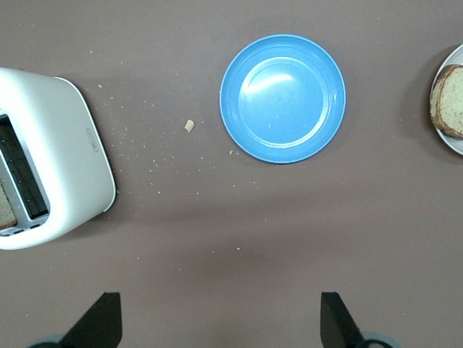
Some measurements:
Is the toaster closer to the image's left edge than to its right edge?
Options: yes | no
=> yes
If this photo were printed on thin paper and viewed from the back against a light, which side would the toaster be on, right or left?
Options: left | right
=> right
